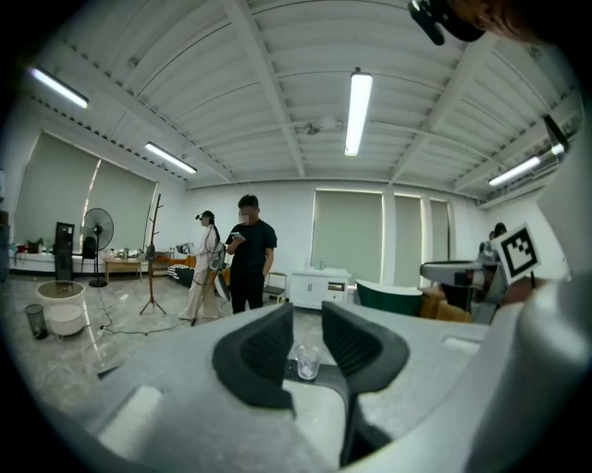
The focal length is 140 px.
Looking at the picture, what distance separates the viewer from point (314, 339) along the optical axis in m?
1.489

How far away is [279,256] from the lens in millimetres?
2834

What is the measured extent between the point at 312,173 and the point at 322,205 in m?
0.696

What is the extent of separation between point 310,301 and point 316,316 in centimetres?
27.8

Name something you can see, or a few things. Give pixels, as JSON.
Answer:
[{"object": "clear glass", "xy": [306, 361]}]

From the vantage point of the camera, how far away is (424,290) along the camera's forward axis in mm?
1913

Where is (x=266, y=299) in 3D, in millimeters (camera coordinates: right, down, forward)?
(-688, 1274, 2492)

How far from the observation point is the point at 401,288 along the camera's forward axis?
2.098m

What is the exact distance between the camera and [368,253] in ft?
8.710

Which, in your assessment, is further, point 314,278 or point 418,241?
point 418,241

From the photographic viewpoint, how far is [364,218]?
2.734m

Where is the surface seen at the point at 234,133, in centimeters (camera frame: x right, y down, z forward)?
(-103.9, -153.1, 173.8)

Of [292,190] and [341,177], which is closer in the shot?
[341,177]

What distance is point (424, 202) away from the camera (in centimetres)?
248.5

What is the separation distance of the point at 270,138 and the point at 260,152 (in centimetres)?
46.7

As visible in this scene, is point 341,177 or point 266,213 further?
point 266,213

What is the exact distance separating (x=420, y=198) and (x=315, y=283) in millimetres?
2959

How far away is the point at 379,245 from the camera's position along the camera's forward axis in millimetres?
2644
